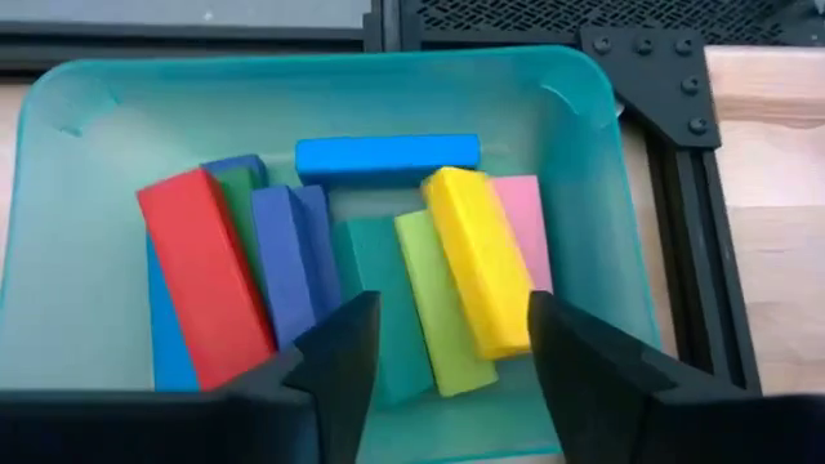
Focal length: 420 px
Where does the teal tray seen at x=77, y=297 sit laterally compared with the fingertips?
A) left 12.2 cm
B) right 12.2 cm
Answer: A
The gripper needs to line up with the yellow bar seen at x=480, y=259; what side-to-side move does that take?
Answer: right 1.4 cm
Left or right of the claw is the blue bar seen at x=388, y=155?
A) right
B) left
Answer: B
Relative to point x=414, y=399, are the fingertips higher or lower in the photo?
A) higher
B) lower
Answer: A
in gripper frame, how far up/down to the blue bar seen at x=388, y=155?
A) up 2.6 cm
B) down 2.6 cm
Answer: A
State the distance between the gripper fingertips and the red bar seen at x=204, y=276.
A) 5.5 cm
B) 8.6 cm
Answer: B
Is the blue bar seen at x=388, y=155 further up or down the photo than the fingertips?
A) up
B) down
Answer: A
